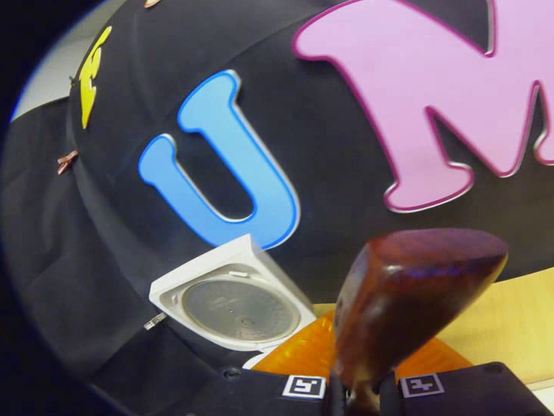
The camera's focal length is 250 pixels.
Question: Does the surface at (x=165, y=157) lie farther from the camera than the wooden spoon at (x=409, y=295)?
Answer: Yep

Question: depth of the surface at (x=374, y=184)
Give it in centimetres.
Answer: 27.0 cm

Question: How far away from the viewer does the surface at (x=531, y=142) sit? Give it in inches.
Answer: 5.9 in

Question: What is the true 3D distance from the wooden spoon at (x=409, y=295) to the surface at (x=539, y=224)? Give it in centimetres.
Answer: 41.5 cm

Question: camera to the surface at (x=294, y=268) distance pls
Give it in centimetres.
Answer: 43.5 cm

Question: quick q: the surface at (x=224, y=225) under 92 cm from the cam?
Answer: Yep

